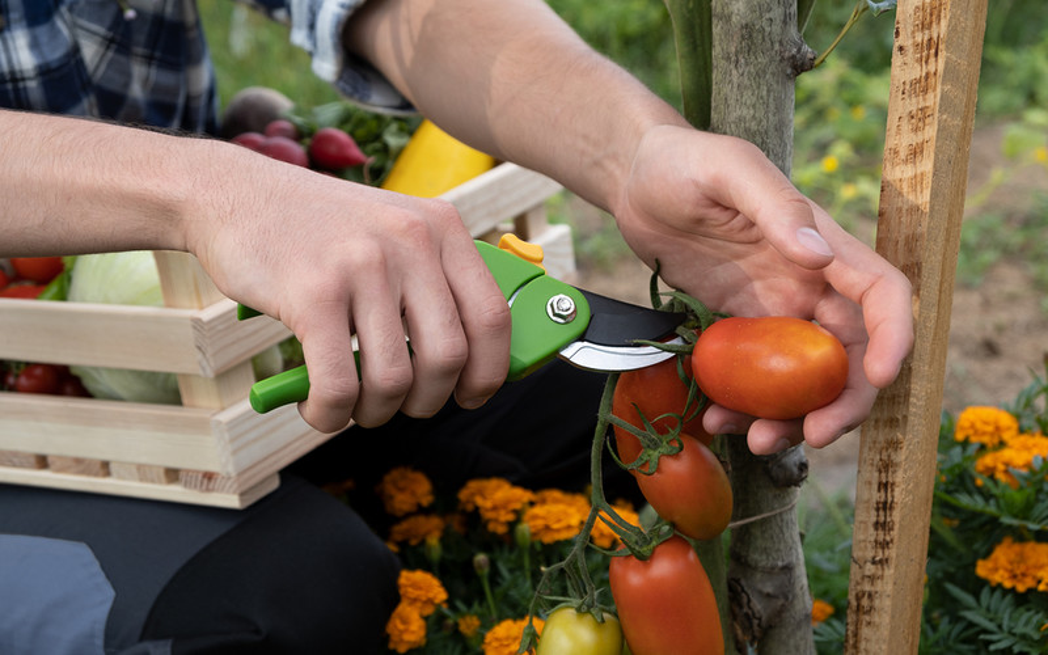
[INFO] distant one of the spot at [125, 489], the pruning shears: The spot at [125, 489]
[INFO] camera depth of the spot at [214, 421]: 94.9 centimetres
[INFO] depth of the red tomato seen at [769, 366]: 69.0 centimetres
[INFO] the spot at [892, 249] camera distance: 72.7 centimetres
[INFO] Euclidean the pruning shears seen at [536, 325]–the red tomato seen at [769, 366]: 11.3 centimetres
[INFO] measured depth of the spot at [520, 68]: 98.1 centimetres
